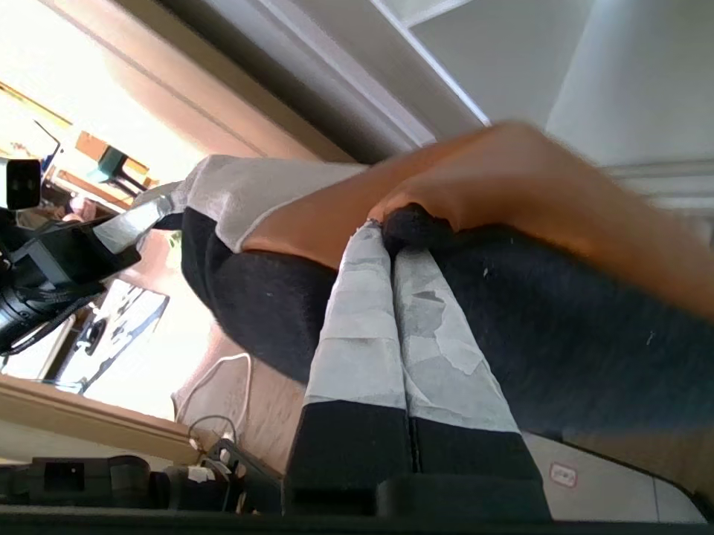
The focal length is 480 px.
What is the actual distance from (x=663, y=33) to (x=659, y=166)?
0.296 m

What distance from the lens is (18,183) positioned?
394mm

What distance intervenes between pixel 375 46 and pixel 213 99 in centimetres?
29.2

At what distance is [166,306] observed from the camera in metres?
3.113

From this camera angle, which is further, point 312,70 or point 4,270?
point 312,70

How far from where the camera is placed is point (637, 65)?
0.931m

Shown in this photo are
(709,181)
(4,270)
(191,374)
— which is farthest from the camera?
(191,374)

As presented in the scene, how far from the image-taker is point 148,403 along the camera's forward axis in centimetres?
256.2

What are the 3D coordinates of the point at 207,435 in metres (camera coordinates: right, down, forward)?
(-0.596, 0.672, 1.891)

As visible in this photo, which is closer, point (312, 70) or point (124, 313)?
point (312, 70)

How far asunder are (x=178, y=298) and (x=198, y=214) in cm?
285.9

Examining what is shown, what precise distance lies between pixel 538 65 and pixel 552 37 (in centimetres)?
7.9

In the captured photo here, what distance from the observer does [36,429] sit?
149.0cm

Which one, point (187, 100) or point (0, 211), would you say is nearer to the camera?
point (0, 211)

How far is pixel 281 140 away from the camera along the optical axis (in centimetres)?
89.2

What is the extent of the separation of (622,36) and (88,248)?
106.9 cm

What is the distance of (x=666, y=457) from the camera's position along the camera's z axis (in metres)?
0.712

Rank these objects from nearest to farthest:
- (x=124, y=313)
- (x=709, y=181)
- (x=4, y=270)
(x=4, y=270) → (x=709, y=181) → (x=124, y=313)

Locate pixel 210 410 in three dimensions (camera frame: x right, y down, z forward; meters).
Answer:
(-0.605, 0.595, 1.970)

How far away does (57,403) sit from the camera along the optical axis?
60.22 inches

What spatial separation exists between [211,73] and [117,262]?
1.671 ft

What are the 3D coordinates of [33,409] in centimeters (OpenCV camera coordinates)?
(-102.7, 45.0, 148.2)

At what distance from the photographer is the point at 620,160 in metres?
0.880
